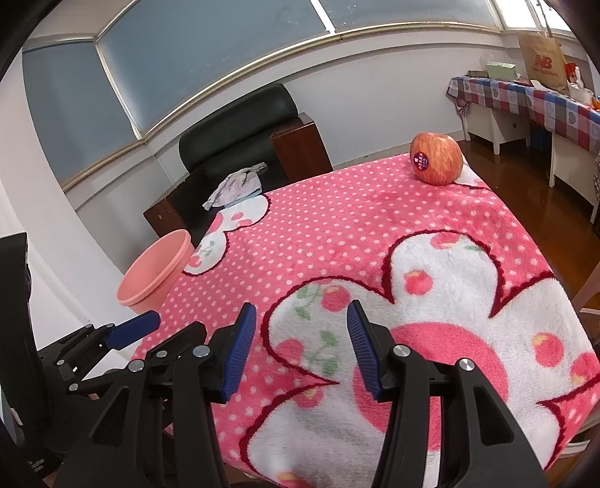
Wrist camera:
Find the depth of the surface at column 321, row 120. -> 139.8 cm
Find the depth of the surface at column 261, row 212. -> 43.1 cm
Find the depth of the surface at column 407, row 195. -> 29.4 cm
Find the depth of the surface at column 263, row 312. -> 24.0 cm
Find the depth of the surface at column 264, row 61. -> 108.5 cm
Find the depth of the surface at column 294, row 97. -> 129.3 cm
